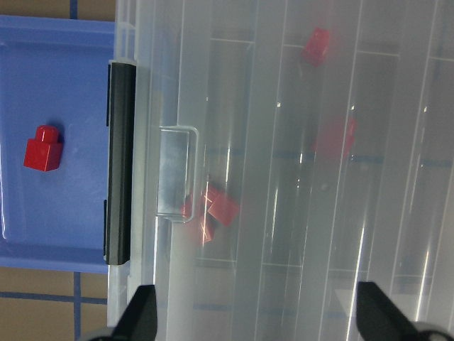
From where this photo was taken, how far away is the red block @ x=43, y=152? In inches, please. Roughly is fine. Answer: 17 inches.
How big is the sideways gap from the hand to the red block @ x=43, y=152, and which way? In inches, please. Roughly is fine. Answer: 10 inches left.
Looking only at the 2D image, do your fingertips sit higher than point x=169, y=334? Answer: Yes.
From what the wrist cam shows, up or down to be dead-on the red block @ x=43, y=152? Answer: Up.
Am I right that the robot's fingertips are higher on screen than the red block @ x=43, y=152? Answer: No.
